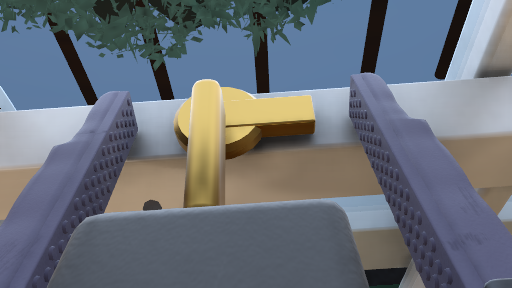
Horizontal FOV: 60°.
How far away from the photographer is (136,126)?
17.0 centimetres

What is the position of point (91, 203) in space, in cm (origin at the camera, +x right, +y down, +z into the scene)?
(-4.5, 1.6, 12.1)

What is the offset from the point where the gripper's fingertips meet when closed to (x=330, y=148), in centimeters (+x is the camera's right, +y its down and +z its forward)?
(3.3, 1.7, -0.5)

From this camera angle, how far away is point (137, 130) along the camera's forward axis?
0.171m

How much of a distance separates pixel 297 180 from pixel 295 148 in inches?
0.75

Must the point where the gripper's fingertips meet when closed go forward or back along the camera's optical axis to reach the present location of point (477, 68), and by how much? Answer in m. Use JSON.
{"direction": "forward", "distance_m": 0.023}

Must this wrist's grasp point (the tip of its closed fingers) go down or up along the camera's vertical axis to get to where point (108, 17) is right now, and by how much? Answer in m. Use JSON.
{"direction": "up", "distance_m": 1.313}

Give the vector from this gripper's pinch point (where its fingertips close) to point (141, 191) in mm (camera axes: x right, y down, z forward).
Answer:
(-40, 35, 10)

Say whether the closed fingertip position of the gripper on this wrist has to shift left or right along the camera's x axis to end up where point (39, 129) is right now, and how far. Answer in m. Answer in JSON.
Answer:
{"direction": "left", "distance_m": 0.080}

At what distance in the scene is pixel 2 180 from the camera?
169 millimetres

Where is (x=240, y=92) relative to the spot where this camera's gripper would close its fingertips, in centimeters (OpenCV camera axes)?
(0.0, -0.4, 0.3)

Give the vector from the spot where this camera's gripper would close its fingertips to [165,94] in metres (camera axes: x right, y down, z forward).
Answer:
(-1.234, -0.662, 5.933)

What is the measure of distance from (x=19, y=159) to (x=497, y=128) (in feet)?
0.581

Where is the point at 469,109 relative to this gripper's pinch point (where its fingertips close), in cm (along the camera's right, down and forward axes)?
(8.7, 0.2, 0.2)

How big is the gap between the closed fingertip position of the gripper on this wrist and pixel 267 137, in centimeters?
1.6

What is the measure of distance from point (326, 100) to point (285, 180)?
0.036 m

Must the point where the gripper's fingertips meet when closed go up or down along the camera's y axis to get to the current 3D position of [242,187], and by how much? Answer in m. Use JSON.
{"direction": "down", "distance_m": 0.033}

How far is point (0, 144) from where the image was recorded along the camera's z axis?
172mm

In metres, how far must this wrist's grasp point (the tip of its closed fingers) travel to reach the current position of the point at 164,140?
0.032

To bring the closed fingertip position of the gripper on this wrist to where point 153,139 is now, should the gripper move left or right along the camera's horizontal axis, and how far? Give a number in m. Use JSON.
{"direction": "left", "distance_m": 0.033}
